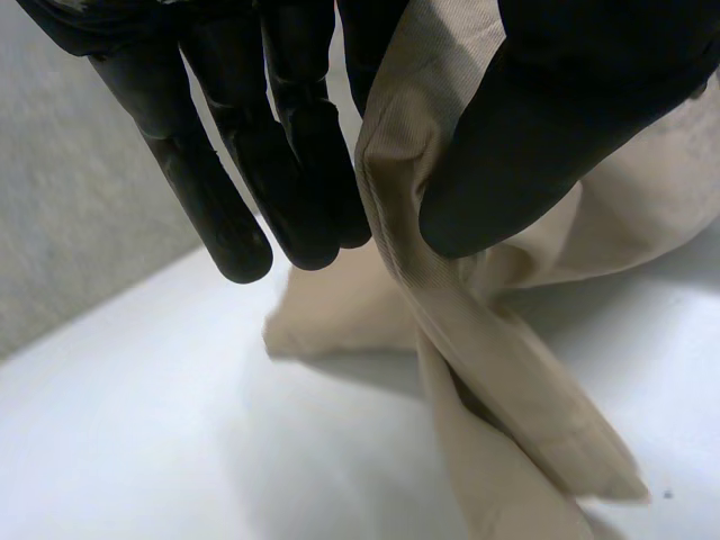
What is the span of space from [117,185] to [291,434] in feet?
1.488

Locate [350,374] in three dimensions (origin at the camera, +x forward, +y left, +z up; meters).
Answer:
(0.476, 0.011, -0.108)

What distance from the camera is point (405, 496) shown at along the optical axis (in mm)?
380

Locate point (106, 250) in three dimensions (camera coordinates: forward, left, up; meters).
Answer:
(0.654, 0.380, 0.035)

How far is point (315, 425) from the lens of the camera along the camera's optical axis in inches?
17.51

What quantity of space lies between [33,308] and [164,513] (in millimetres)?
397

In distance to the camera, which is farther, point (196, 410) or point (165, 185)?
point (165, 185)

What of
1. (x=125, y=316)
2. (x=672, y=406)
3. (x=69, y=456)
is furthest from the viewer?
(x=125, y=316)

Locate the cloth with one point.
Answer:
(388, 169)

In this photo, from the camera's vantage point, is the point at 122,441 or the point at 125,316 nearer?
the point at 122,441

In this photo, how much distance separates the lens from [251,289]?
2.024 feet

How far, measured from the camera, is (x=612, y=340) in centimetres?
39.8

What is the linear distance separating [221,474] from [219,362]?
0.143m

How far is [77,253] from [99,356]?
162 mm

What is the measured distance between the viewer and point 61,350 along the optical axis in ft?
1.978

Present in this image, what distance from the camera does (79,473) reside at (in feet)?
1.467

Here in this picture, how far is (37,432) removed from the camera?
0.498 m

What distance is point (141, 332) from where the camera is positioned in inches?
23.68
